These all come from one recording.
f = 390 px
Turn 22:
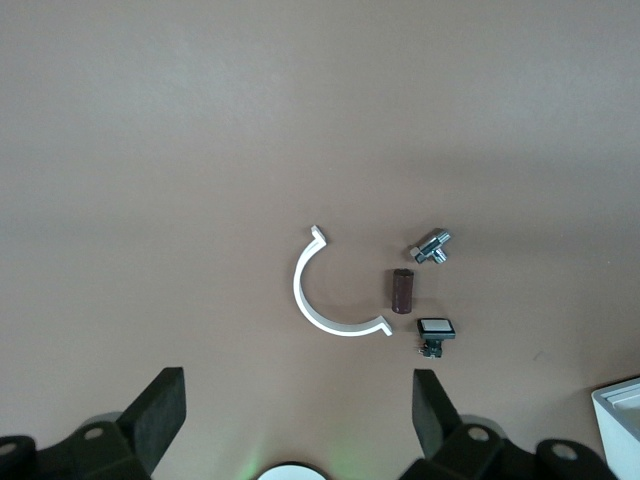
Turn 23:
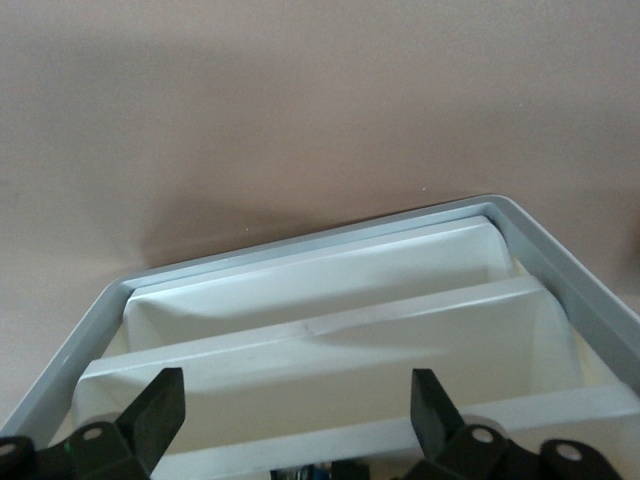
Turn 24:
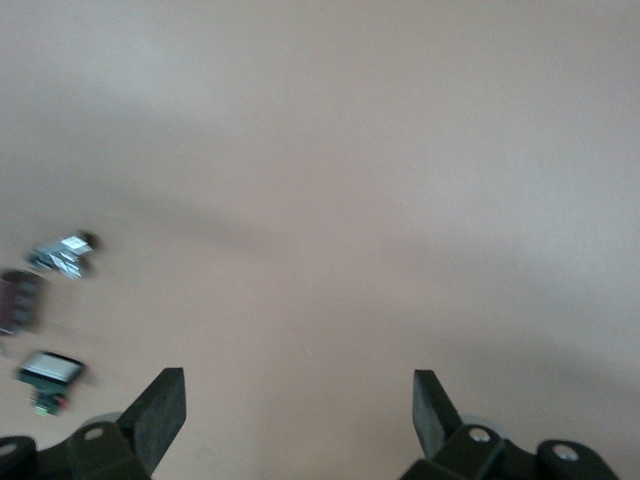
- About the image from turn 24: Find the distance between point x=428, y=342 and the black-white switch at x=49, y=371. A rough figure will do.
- About 0.39 metres.
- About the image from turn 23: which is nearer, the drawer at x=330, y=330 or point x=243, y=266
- The drawer at x=330, y=330 is nearer the lens.
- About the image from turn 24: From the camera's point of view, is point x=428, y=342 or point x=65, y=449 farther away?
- It would be point x=428, y=342.
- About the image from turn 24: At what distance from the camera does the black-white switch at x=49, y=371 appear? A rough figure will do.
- The camera is 0.39 metres from the black-white switch at x=49, y=371.
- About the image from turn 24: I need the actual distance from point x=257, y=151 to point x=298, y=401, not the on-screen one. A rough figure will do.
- roughly 0.27 metres
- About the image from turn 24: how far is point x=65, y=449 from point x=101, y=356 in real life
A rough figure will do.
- They're about 0.36 metres apart.
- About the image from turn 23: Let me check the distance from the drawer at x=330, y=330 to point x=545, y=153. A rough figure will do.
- It's about 0.18 metres.
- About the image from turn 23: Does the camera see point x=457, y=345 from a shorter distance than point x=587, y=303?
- no
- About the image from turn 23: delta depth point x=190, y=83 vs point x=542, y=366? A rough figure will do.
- Point x=190, y=83 is 0.03 metres farther back.
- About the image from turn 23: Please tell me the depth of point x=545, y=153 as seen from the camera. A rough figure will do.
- It's roughly 0.24 metres from the lens.
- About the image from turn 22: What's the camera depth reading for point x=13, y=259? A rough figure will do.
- Point x=13, y=259 sits about 0.59 metres away.
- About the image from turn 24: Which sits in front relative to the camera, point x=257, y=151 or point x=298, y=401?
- Point x=257, y=151 is nearer the lens.
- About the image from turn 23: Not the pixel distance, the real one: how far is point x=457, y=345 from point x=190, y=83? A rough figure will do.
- Looks like 0.21 metres.
